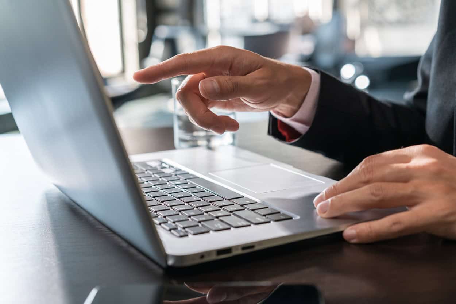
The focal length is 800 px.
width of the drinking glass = 2.7 in
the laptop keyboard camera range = 28.2 in
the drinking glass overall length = 4.1 in
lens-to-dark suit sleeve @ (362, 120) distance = 38.0 in
